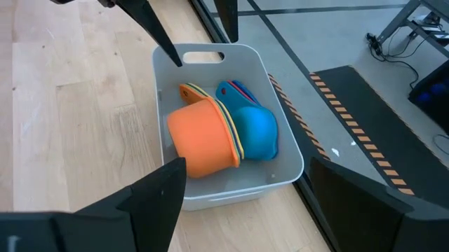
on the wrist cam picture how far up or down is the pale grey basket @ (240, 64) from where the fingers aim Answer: Up 26 mm
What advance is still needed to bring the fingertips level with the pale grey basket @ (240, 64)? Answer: 247 mm
